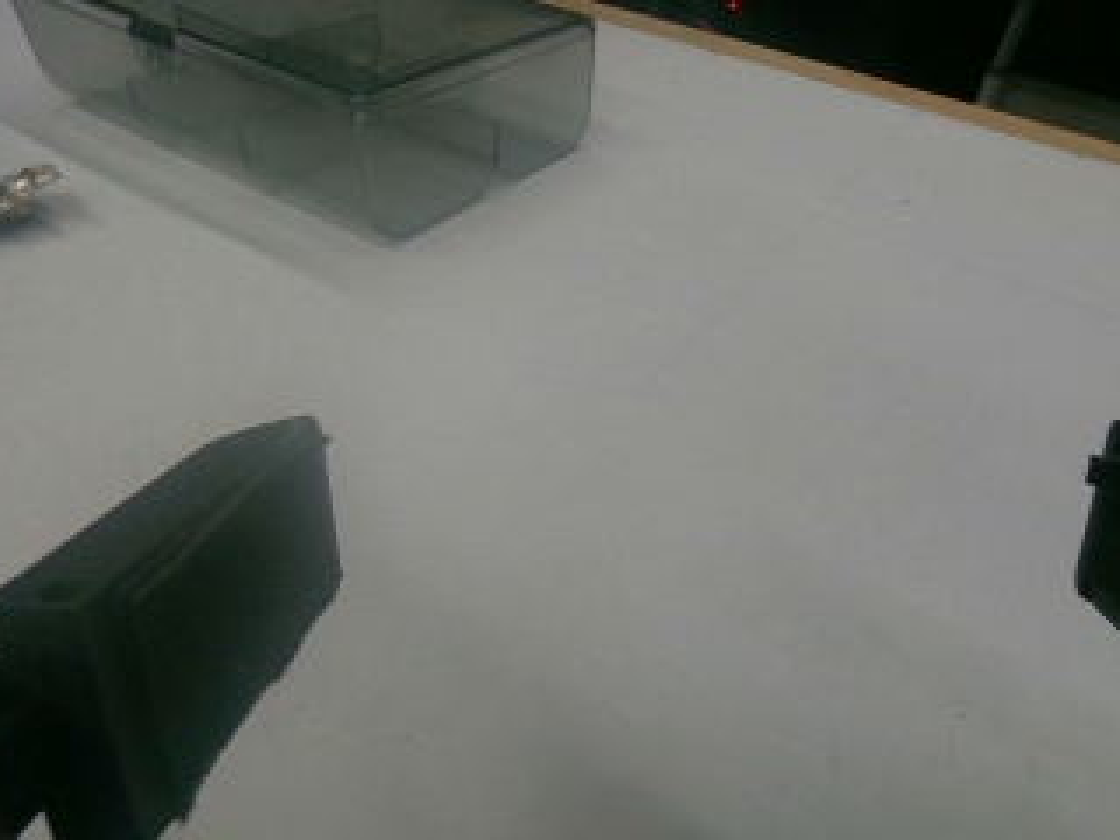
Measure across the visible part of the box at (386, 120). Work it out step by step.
Actual span ~ 18.9 cm
Endpoints: (103, 120), (589, 120)
Span in pixels = 589 - 103 = 486 px
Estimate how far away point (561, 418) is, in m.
0.195
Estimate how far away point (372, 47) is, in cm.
23.7
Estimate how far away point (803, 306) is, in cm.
24.6
